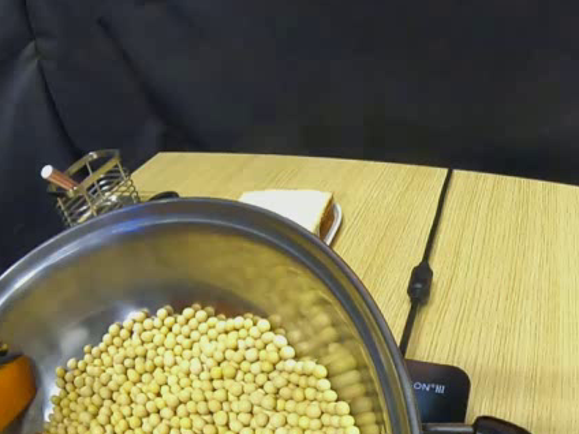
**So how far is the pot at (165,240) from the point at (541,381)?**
10.5 inches

